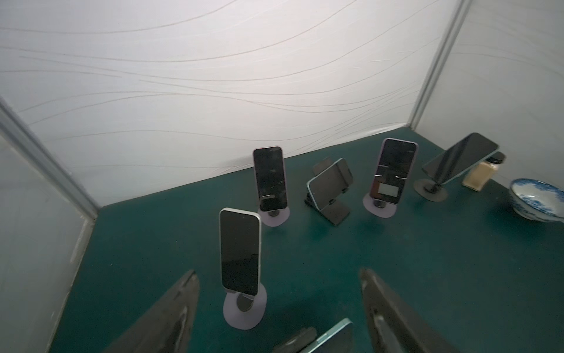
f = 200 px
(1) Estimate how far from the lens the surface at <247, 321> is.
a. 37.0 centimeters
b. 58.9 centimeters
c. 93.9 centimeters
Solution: a. 37.0 centimeters
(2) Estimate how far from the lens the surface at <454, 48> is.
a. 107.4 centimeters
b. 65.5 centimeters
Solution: b. 65.5 centimeters
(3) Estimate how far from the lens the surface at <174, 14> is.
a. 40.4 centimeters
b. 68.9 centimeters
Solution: a. 40.4 centimeters
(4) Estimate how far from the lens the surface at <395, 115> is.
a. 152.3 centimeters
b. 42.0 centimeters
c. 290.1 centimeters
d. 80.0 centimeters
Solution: d. 80.0 centimeters
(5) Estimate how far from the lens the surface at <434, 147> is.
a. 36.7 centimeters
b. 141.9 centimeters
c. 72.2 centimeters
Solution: c. 72.2 centimeters
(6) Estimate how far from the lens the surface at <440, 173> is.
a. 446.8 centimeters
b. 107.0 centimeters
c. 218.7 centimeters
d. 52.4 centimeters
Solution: d. 52.4 centimeters
